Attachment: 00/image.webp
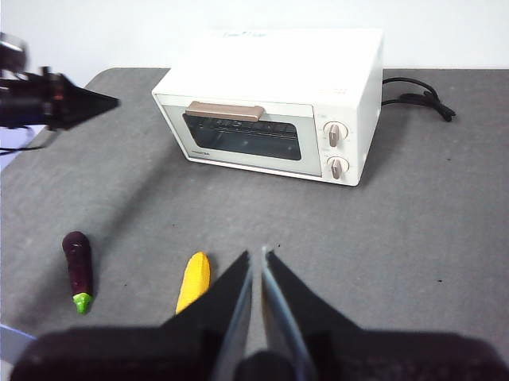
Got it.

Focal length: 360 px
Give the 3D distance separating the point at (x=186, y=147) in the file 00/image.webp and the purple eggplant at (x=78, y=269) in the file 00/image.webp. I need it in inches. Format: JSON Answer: {"estimate_in": 11.9}
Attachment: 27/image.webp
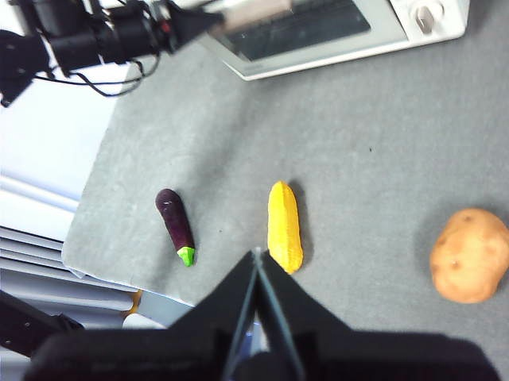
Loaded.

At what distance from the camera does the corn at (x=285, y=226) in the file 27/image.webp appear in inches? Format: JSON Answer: {"estimate_in": 19.1}
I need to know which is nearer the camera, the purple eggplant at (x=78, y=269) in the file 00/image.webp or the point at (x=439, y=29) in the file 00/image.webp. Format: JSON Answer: {"estimate": "purple eggplant at (x=78, y=269) in the file 00/image.webp"}
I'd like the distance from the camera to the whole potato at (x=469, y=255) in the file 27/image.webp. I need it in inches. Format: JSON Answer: {"estimate_in": 13.0}
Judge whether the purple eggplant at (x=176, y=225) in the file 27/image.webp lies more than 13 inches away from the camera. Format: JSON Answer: {"estimate": true}
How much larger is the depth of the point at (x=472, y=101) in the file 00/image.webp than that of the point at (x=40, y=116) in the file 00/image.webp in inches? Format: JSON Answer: {"estimate_in": 9.9}
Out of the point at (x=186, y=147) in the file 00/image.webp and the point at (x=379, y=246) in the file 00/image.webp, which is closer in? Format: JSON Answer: {"estimate": "point at (x=379, y=246) in the file 00/image.webp"}
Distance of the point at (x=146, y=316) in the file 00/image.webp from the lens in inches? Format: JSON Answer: {"estimate_in": 22.9}
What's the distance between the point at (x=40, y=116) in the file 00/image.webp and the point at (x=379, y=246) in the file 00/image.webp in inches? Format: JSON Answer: {"estimate_in": 21.1}
